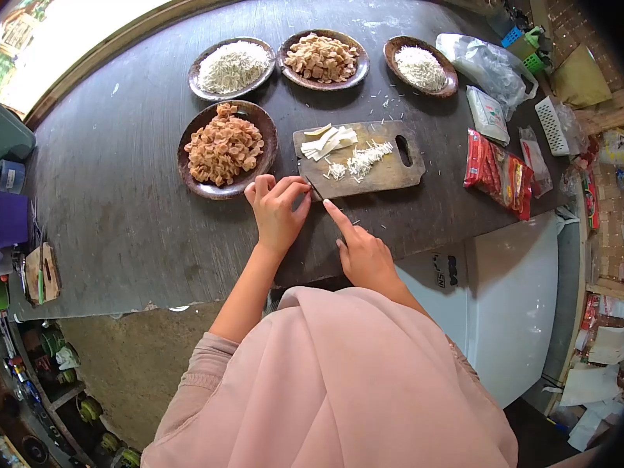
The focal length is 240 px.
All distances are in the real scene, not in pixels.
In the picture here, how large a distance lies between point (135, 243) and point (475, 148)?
30.36 inches

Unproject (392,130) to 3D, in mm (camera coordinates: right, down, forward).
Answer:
(156, -198, 409)

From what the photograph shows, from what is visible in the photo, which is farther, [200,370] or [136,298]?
[136,298]

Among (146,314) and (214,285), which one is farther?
(146,314)

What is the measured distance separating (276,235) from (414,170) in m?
0.278

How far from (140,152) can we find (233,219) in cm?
27.6

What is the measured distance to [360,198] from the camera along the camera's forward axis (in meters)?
0.423

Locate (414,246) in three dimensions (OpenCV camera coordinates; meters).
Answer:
(0.197, 0.022, 0.431)

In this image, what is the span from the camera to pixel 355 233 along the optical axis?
0.344 meters

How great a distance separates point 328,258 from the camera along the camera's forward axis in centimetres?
42.3

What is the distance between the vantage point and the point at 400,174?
16.14 inches

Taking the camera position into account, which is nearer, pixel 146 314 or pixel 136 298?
pixel 136 298

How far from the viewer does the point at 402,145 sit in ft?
1.400

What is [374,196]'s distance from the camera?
42.6 cm

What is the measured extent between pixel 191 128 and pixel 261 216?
0.747ft

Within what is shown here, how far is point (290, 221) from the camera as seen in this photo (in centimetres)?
35.2

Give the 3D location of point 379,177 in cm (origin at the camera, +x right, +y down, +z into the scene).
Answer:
(12.0, -10.1, 40.7)

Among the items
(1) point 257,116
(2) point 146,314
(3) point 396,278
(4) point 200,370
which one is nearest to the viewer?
(4) point 200,370

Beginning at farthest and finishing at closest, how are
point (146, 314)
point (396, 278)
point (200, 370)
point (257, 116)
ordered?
1. point (146, 314)
2. point (257, 116)
3. point (396, 278)
4. point (200, 370)

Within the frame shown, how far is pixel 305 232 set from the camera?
419 millimetres

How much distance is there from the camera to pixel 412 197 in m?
0.430

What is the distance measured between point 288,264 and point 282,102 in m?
0.311

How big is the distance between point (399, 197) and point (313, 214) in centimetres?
16.7
